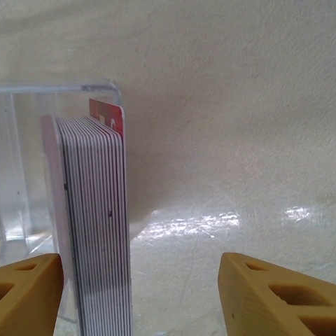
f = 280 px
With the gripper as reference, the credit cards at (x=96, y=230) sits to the left.
